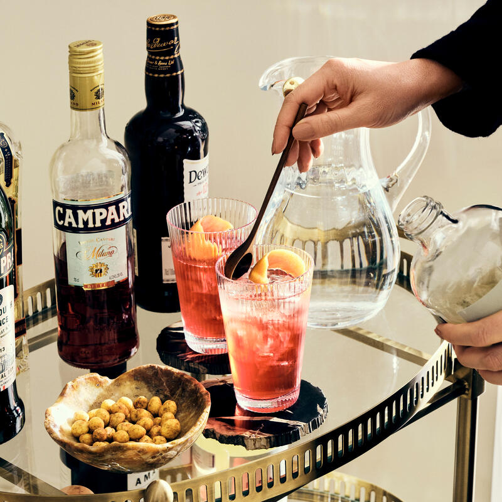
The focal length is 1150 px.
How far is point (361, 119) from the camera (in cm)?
106.9
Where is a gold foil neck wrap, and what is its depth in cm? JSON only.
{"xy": [86, 75], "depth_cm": 99.4}
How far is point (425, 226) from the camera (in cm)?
98.6
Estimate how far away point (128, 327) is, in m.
1.102
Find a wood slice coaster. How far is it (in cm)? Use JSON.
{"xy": [262, 424], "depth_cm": 101.2}
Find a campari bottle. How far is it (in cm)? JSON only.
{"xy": [93, 226], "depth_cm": 103.1}
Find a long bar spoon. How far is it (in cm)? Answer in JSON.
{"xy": [246, 247], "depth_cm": 102.7}
